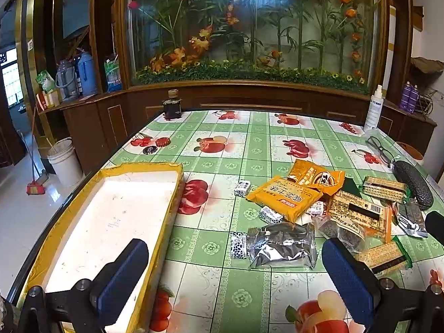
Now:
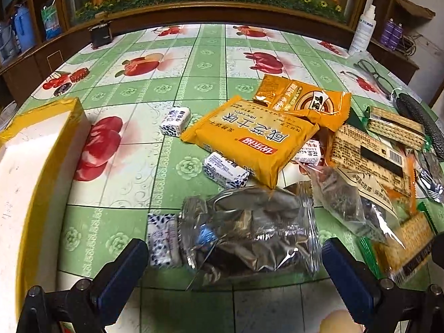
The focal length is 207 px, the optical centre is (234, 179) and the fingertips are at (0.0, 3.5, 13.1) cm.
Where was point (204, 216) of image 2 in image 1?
[260, 234]
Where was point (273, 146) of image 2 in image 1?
[295, 203]
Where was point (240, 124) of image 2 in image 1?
[279, 192]
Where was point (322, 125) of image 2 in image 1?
[325, 192]
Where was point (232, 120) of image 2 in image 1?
[275, 189]
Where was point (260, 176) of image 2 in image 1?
[288, 218]
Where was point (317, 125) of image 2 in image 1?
[322, 192]
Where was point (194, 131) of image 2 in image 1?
[254, 195]
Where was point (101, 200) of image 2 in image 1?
[198, 225]
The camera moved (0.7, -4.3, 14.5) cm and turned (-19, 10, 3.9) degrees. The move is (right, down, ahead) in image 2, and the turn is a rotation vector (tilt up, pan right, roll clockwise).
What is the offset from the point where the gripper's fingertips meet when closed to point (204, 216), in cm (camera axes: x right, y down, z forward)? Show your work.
In image 1: (260, 234)
Lens distortion: small
With the camera's turn undone = (260, 234) rotated by (19, -10, -3.9) degrees = (224, 163)
Parallax in y = 163 - 216 = -53 px
Pixels from centre = 163 - 179 = -16 px
Depth = (focal length * move down - pixels from centre * move ahead) / parallax = (207 * (-4.3) - (-16) * 14.5) / (-53) = (-890.1 - (-232)) / (-53) = -658.1 / (-53) = 12.4 cm
Right of the camera = (x - centre x) * depth / focal length = (204 - 234) * 12.4 / 207 = -1.8 cm
Down from the camera = (y - centre y) * depth / focal length = (216 - 179) * 12.4 / 207 = 2.2 cm
Offset = (right, down, depth) - fingertips = (-1.8, 2.2, 12.4) - (0.0, 3.5, 13.1) = (-1.8, -1.3, -0.7) cm
Between the fingers? maybe
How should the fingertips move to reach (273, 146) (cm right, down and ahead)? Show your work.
In image 1: (295, 203)
Lens distortion: too large to triangulate
Estimated depth ~ 14.7 cm
Right of the camera = (x - centre x) * depth / focal length = (273 - 234) * 14.7 / 207 = 2.8 cm
Down from the camera = (y - centre y) * depth / focal length = (146 - 179) * 14.7 / 207 = -2.3 cm
Offset = (right, down, depth) - fingertips = (2.8, -2.3, 14.7) - (0.0, 3.5, 13.1) = (2.8, -5.8, 1.6) cm
Between the fingers? no
